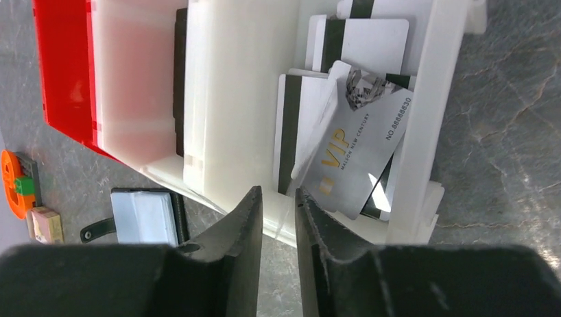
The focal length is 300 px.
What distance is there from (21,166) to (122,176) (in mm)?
391

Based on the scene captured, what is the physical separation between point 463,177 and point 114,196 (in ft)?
1.307

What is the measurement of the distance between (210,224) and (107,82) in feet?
0.506

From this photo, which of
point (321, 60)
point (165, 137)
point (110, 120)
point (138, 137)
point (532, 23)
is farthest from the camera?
point (165, 137)

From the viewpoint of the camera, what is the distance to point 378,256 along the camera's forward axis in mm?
39

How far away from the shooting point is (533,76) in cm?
13.9

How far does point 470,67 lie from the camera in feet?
0.502

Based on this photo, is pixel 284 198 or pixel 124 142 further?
pixel 124 142

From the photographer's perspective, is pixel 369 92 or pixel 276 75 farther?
pixel 276 75

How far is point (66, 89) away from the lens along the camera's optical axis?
0.307m

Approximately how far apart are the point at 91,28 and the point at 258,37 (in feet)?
0.445

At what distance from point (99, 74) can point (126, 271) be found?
234mm

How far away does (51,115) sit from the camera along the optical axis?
30.2cm

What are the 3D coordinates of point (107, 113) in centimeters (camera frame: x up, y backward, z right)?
(3.5, -23.0, -13.5)

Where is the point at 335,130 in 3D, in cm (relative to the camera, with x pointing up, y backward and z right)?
(1.7, -18.1, 3.4)

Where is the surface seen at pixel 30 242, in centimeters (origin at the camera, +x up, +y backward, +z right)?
(-19.8, -69.7, -59.0)

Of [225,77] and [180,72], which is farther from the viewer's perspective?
[180,72]

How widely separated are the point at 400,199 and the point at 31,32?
0.651 metres

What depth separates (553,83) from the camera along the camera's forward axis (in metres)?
0.136

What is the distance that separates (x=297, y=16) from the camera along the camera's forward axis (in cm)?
20.0

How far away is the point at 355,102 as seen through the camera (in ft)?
0.558

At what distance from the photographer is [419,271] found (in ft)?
0.111

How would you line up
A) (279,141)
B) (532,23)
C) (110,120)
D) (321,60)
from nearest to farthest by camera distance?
(532,23) → (321,60) → (279,141) → (110,120)
